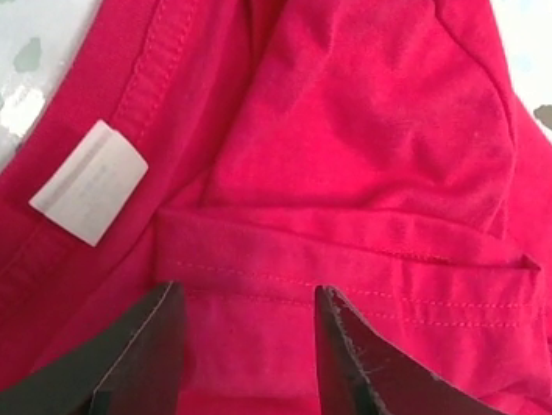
Straight-line distance, the surface at (x=244, y=401) to the surface at (x=546, y=91): 18.5 cm.
When the surface at (x=378, y=286) and the surface at (x=77, y=250) are compared by camera distance, the farther is the surface at (x=378, y=286).
Of the surface at (x=546, y=91) and the surface at (x=144, y=169), the one farther from the camera is the surface at (x=546, y=91).
Going straight from the surface at (x=488, y=256) to the surface at (x=144, y=169) covers 12.7 cm.
The depth at the surface at (x=488, y=256) is 21.6 cm.
